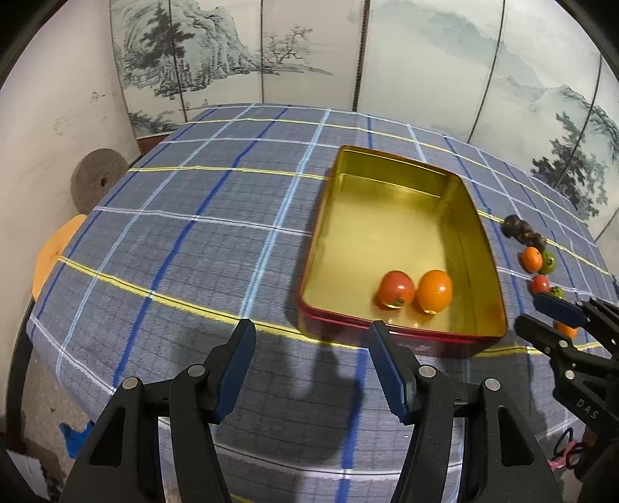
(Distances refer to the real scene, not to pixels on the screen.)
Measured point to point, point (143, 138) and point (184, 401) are 181 centimeters apart.
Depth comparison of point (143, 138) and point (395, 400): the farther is point (143, 138).
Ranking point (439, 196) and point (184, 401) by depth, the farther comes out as point (439, 196).
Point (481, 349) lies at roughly 15 centimeters from the camera.
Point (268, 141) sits 39 centimeters from the camera.
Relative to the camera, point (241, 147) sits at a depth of 37 centimeters.
